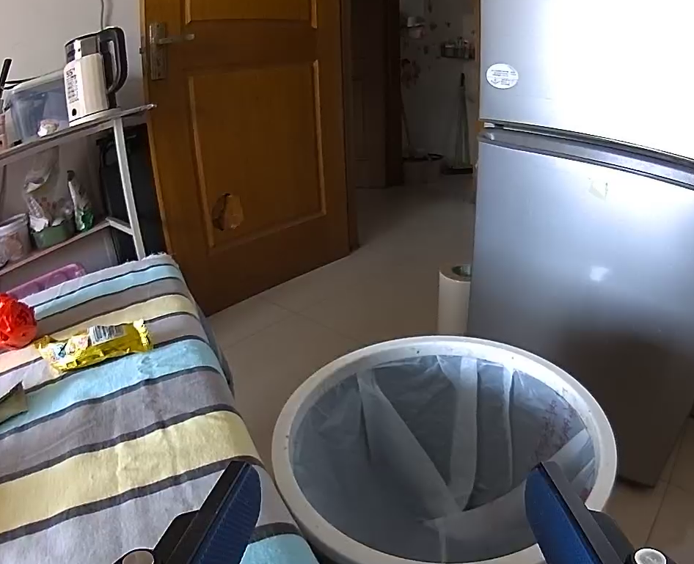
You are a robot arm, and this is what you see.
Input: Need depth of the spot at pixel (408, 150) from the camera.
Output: About 328 cm
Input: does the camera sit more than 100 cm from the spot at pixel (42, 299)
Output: No
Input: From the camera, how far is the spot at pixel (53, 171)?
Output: About 111 cm
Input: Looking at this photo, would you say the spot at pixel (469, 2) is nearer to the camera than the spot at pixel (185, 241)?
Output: No
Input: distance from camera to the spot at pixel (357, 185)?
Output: About 303 cm
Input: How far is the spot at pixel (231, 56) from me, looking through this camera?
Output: About 128 cm
